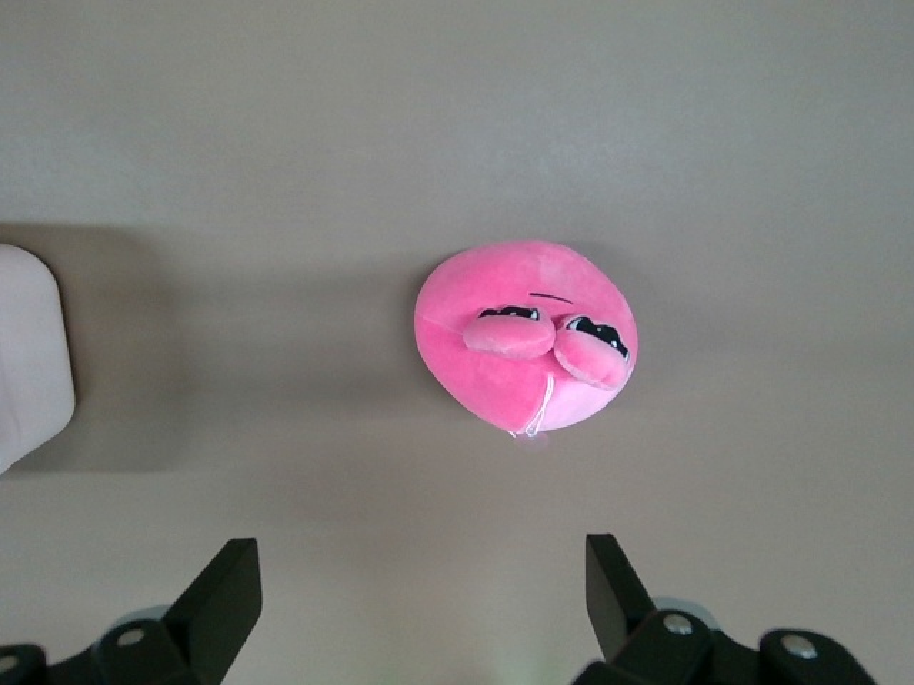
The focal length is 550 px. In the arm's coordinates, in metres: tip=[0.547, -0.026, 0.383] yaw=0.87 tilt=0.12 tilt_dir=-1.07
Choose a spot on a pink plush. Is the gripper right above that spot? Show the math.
Pink plush: at (529, 336)
Where the gripper would land: (457, 346)
Gap right in the image ~ 0.049 m
Gap up in the image ~ 0.020 m
Image right, in the arm's axes = (cos(yaw), sin(yaw)) = (cos(0.87), sin(0.87)) = (0.645, 0.764)
Image up, in the arm's axes = (-sin(yaw), cos(yaw)) = (-0.764, 0.645)
Move = gap right * image right + gap up * image up = 0.049 * (0.645, 0.764) + 0.020 * (-0.764, 0.645) = (0.016, 0.050) m
New position = tip + move = (0.547, -0.026) + (0.016, 0.050) = (0.563, 0.024) m
Distance to move = sqrt(0.016**2 + 0.050**2) = 0.052 m
Lined up (within 0.02 m)? 0.052 >= 0.02, so no
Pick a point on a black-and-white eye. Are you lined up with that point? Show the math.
Black-and-white eye: at (604, 331)
Where the gripper would land: (457, 346)
Gap right in the image ~ 0.104 m
Gap up in the image ~ 0.017 m
Image right, in the arm's axes = (cos(yaw), sin(yaw)) = (cos(0.87), sin(0.87)) = (0.645, 0.764)
Image up, in the arm's axes = (-sin(yaw), cos(yaw)) = (-0.764, 0.645)
Move = gap right * image right + gap up * image up = 0.104 * (0.645, 0.764) + 0.017 * (-0.764, 0.645) = (0.054, 0.090) m
New position = tip + move = (0.547, -0.026) + (0.054, 0.090) = (0.601, 0.064) m
Distance to move = sqrt(0.054**2 + 0.090**2) = 0.105 m
Lined up (within 0.02 m)? 0.105 >= 0.02, so no
